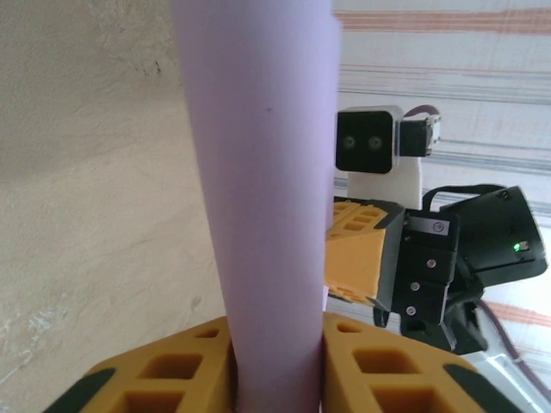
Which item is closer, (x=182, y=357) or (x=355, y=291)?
(x=182, y=357)

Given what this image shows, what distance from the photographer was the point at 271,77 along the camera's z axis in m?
0.046

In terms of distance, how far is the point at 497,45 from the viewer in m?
0.534

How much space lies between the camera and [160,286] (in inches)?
12.35

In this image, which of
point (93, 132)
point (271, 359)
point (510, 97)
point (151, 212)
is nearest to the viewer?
point (271, 359)

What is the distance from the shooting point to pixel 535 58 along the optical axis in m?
0.528

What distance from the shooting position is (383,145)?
21.3 cm

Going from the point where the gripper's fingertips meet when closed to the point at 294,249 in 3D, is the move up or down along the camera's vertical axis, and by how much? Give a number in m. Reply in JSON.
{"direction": "up", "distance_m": 0.026}

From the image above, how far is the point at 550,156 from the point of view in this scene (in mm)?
567

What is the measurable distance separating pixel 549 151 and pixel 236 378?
0.696 meters

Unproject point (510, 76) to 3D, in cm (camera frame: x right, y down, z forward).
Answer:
(39.0, -21.0, 54.4)

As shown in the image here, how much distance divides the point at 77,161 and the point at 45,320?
0.098m

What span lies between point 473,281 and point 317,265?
263 millimetres

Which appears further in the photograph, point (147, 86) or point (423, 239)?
point (147, 86)

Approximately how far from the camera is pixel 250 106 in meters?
0.047

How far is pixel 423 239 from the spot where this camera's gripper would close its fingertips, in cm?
14.8

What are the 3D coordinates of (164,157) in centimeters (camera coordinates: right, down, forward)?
(-9.3, -4.1, 28.9)

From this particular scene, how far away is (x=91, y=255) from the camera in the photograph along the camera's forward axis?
0.746ft

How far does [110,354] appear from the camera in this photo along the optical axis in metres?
0.262

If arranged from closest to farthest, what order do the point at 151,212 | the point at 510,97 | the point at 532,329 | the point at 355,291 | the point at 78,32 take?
the point at 355,291
the point at 78,32
the point at 151,212
the point at 510,97
the point at 532,329

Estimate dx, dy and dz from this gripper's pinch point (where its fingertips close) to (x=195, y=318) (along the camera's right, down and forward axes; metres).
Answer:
(-0.092, 0.101, 0.302)

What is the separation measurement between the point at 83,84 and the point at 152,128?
72mm

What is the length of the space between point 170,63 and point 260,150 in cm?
26.5

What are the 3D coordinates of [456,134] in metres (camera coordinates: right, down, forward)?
(0.330, -0.125, 0.595)

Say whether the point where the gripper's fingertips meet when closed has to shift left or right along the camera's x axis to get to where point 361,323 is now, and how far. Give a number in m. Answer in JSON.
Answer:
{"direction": "right", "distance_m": 0.021}

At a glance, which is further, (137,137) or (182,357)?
(137,137)

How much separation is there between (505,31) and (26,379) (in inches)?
28.28
